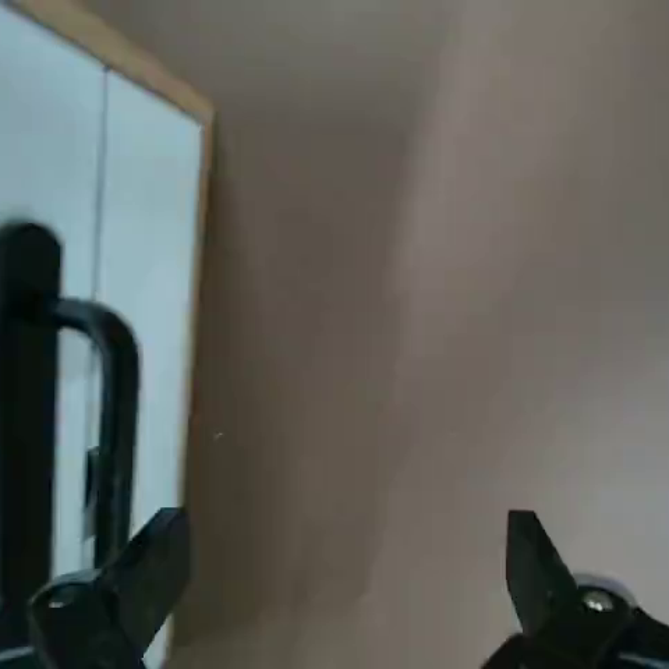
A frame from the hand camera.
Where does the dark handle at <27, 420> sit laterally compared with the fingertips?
10.0 centimetres left.
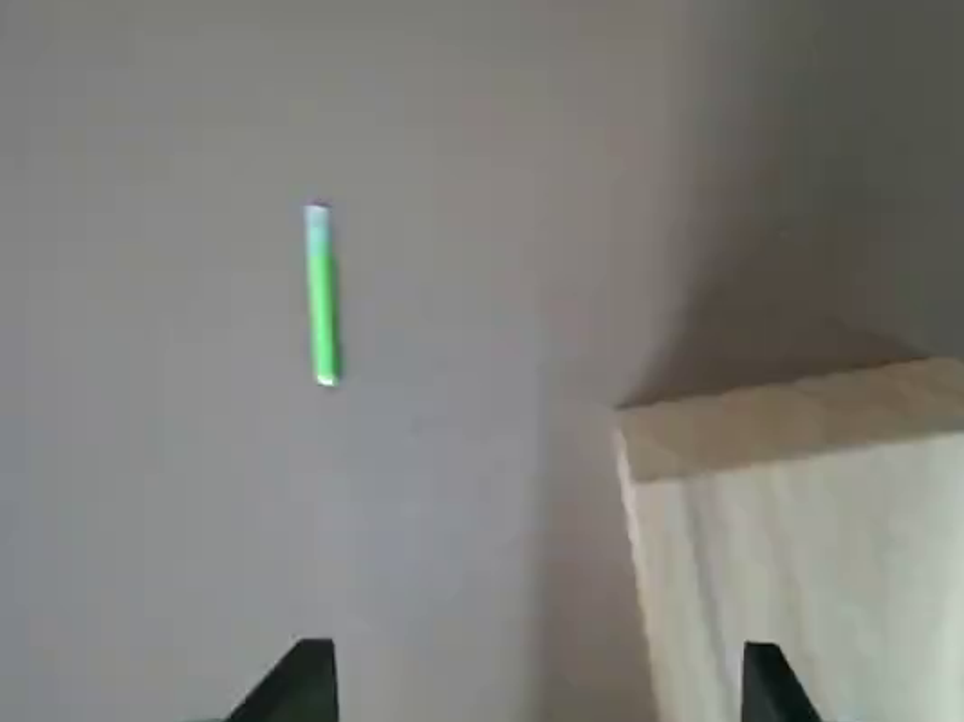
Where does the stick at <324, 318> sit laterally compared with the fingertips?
19.4 centimetres left.
